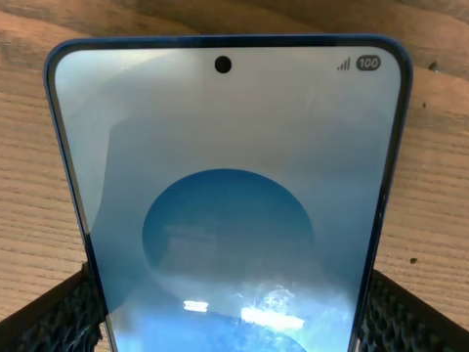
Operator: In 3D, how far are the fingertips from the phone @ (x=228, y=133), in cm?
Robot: 4.9 centimetres.
